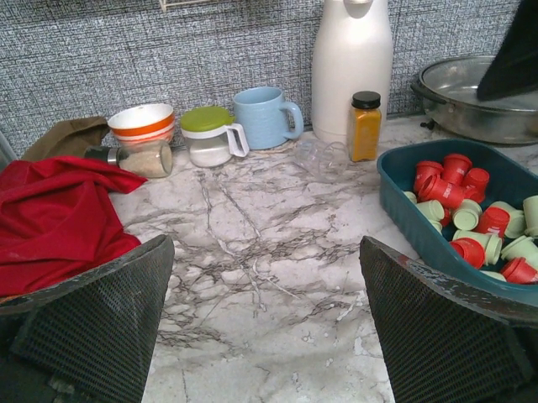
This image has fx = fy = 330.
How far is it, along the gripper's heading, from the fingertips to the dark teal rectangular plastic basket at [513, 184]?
About 19.6 cm
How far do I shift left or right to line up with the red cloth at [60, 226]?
22.0 cm left
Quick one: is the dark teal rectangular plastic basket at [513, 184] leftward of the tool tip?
No
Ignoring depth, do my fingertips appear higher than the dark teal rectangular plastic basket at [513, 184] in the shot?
No
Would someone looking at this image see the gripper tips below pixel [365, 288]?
No
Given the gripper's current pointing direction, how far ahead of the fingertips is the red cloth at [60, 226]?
About 12.6 cm
